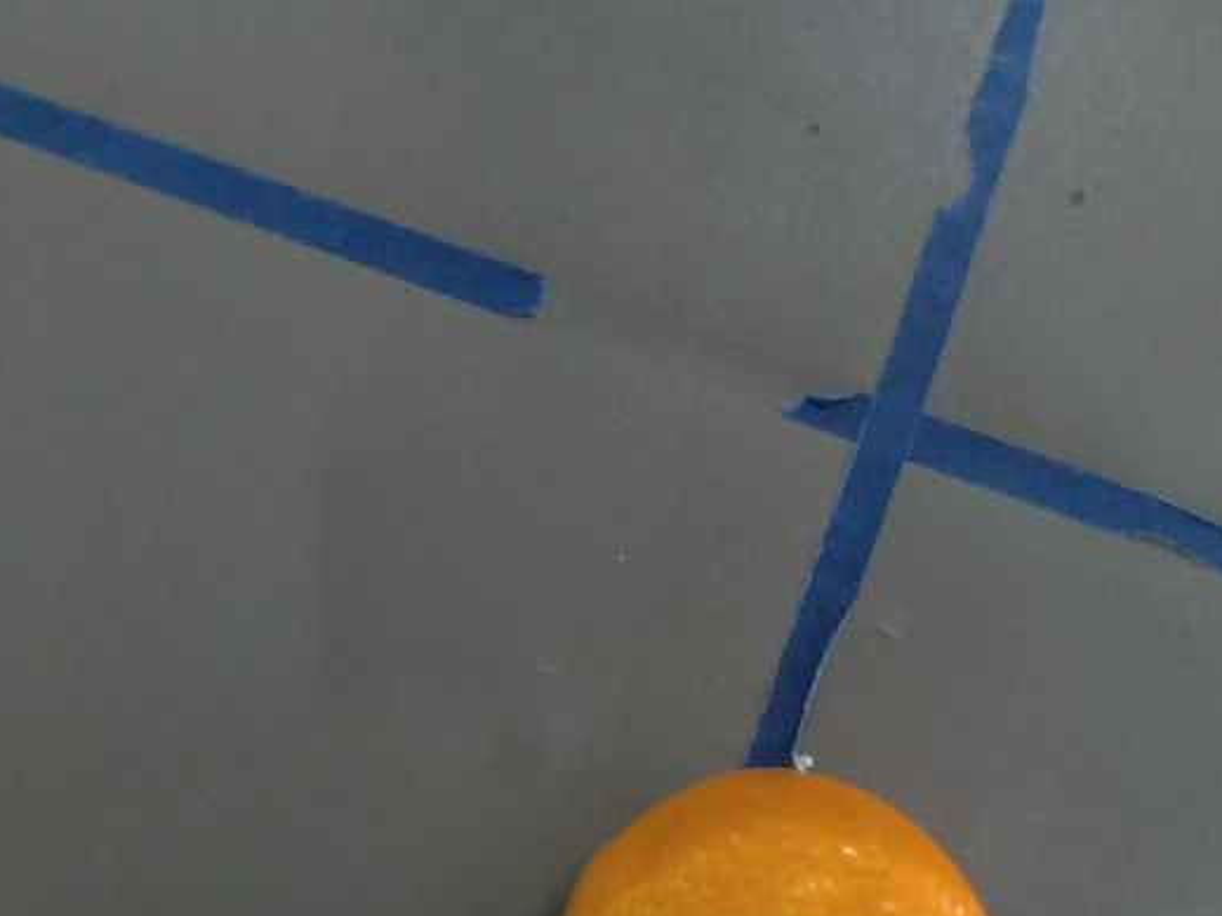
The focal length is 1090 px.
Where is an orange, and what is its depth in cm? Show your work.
Position in the image: (752, 855)
Edges: (596, 854), (947, 854)
Span in the image = 947 - 596 = 351 px
Physical span ≈ 5.5 cm
Distance from the camera = focal length * physical span / span in the image = 1090 * 5.5 / 351 = 17.1 cm
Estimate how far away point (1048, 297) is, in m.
0.21
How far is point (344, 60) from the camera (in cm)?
21.3
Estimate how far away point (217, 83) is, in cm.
21.2
